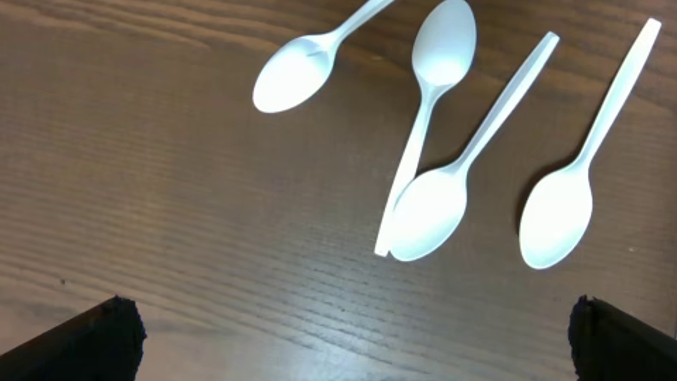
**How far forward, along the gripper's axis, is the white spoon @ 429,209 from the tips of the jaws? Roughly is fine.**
17 cm

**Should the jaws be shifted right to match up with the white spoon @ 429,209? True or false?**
true

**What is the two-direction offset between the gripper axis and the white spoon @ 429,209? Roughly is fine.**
5 cm to the right / 8 cm down

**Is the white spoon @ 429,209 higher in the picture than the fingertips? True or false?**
true

